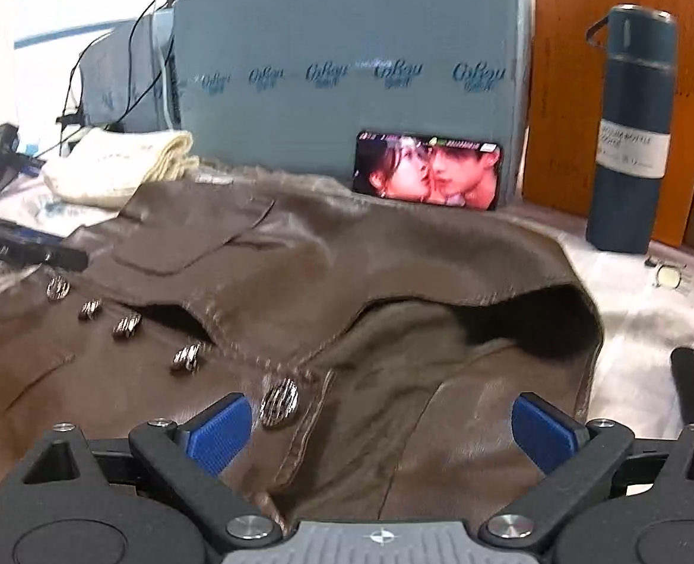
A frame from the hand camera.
Is the phone playing video at column 428, row 177 further away from the camera than the button at column 280, row 402?
yes
how far away is the point at column 146, row 186 from the camera in this shot
Roughly is fine.
17 in
What's the z-distance of the point at column 406, row 230 from the camera? Roughly is fine.
12 in
Does the dark blue flask at column 629, row 135 sit beyond the 30 in mark from the camera?
no
In this picture, how far from the camera is the point at column 175, row 5? Roughly is fine.
20 in
